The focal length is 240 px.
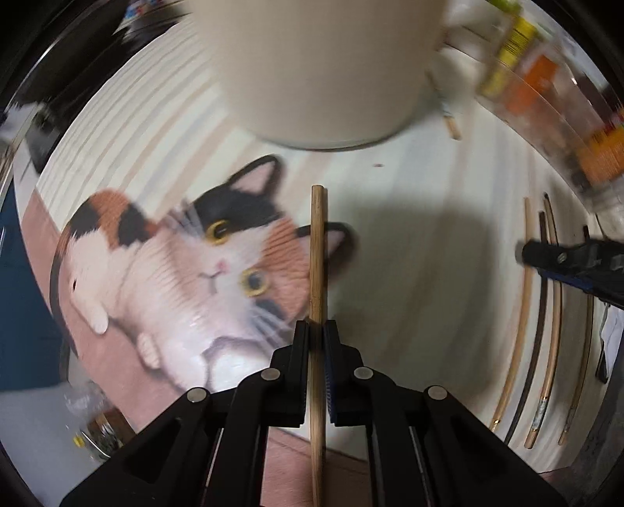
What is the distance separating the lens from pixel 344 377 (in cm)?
7.9

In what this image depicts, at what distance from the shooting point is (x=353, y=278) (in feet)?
0.407

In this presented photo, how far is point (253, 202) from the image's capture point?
13.3 centimetres

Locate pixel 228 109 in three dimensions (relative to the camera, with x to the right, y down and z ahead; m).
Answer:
(-0.064, -0.115, 0.142)

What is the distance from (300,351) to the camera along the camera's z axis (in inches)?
3.65

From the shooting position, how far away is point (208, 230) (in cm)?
13.0

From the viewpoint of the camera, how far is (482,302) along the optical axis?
120 mm

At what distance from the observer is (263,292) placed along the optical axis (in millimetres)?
123

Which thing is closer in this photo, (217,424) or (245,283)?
(217,424)

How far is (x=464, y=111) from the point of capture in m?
0.149

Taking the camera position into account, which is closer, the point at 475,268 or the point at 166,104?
the point at 475,268

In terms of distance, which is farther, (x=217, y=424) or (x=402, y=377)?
(x=402, y=377)

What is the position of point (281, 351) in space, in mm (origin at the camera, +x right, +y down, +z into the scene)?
(-14, 38, 98)

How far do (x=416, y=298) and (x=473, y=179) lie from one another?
99mm

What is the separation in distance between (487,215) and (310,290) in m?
0.130

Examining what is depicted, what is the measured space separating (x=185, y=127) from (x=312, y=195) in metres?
0.125

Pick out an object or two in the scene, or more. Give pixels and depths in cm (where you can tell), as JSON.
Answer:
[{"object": "beige utensil holder", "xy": [320, 66]}, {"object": "striped cat-print mat", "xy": [163, 249], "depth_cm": 12.8}]

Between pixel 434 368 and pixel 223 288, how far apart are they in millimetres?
127
